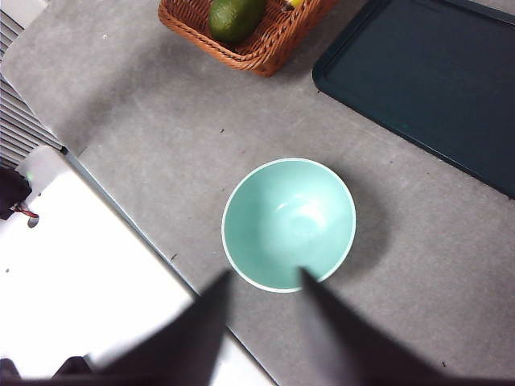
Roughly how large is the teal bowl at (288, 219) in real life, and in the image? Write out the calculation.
Real size ≈ 11.8 cm
Edge pixels: (225, 250), (351, 198)
Apparent size = √((351 − 225)² + (250 − 198)²) = 136 px
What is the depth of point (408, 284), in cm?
31.4
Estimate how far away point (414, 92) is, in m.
0.37
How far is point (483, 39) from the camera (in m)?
0.36
